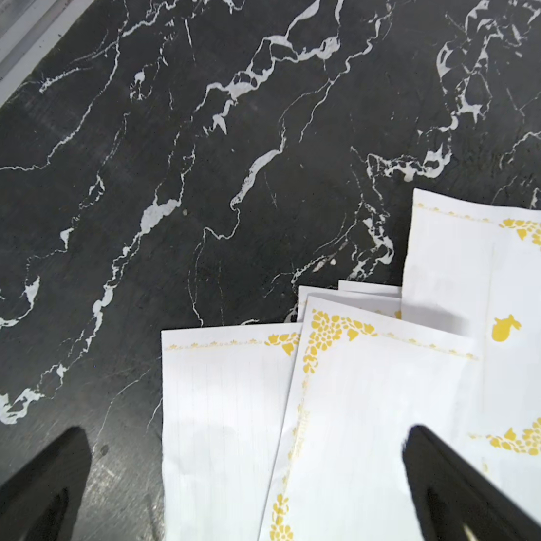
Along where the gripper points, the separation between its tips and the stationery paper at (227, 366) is 81 millimetres.
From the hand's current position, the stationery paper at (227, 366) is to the left.
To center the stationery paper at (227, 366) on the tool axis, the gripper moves 12 millimetres to the left and 50 millimetres down.
